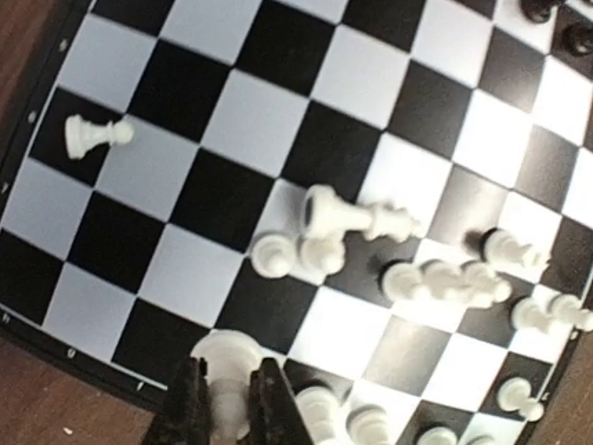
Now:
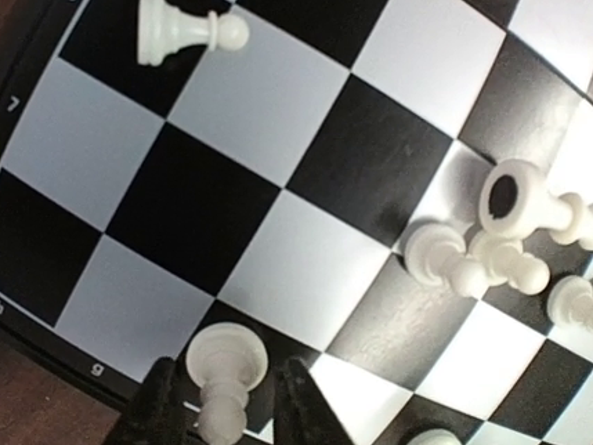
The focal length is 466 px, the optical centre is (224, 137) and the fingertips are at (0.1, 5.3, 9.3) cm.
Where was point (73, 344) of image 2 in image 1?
[54, 337]
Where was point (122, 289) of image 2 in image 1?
[80, 295]
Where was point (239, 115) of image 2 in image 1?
[136, 181]
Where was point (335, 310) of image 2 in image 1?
[215, 299]
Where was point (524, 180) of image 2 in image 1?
[315, 198]
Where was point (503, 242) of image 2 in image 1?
[319, 242]
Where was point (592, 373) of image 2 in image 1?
[450, 340]
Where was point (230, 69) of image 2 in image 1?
[127, 154]
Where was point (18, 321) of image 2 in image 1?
[20, 326]
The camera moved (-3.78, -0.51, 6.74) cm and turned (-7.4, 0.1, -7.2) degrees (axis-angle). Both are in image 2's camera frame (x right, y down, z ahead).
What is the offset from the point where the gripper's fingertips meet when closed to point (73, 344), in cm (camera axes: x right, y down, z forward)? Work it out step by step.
Match in image 1: (54, 337)
Lens distortion: large, but it has little effect on this depth
Corrected for the turn = (54, 337) rotated by (7.4, -0.1, 7.2) degrees = (41, 248)
Disparity in y = 248 − 344 = -96 px
Pixels from centre = 248 − 137 = 111 px
Depth = (focal length × move down − pixels from centre × move ahead) ÷ disparity = (466 × (-0.51) − 111 × 6.74) ÷ (-96) = (-237.66 − 748.14) ÷ (-96) = -985.8 ÷ (-96) = 10.3 cm
Right of the camera ≈ -3.7 cm
Down from the camera ≈ 5.1 cm
Offset = (right, down, depth) − fingertips = (-3.7, 5.1, 10.3) − (0.1, 5.3, 9.3) = (-3.8, -0.2, 1.0) cm
Between the fingers? maybe
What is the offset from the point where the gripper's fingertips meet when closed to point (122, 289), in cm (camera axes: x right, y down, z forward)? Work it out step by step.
Match in image 1: (80, 295)
Lens distortion: too large to triangulate
Estimated depth ≈ 11.0 cm
Right of the camera ≈ -2.5 cm
Down from the camera ≈ 3.8 cm
Offset = (right, down, depth) − fingertips = (-2.5, 3.8, 11.0) − (0.1, 5.3, 9.3) = (-2.6, -1.5, 1.7) cm
Between the fingers? no
